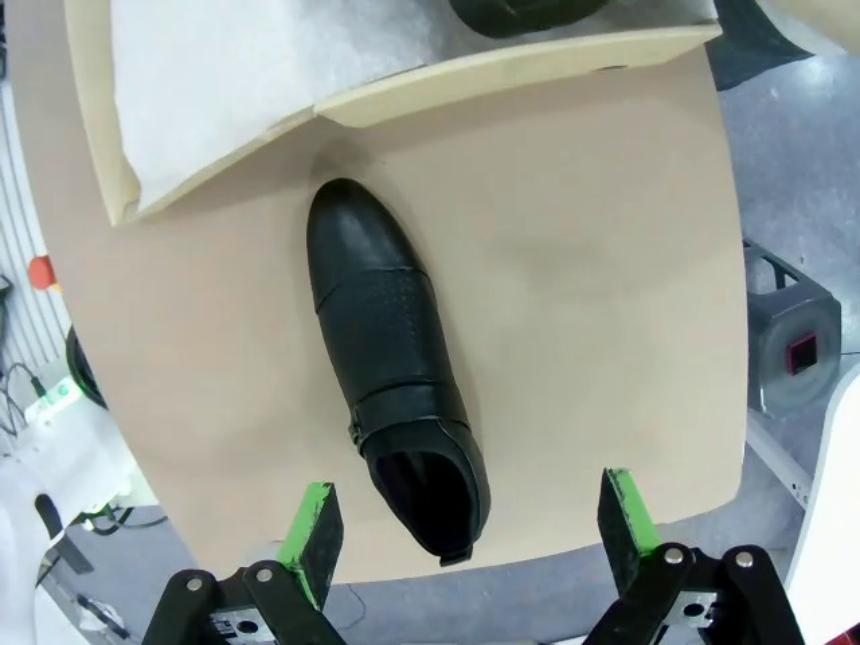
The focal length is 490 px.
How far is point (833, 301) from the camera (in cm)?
79.3
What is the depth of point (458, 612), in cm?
165.1
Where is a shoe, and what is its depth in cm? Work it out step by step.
Pixel: (374, 298)
Edge pixels: (342, 387), (447, 356)
Size in pixels = √((447 − 342)² + (387 − 356)²) = 109 px
Real size ≈ 7.3 cm
Depth = focal length × real size ÷ size in pixels = 490 × 7.3 ÷ 109 = 32.8 cm
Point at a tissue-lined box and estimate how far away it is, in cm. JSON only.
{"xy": [652, 36], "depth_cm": 18.1}
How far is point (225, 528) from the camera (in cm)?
45.3
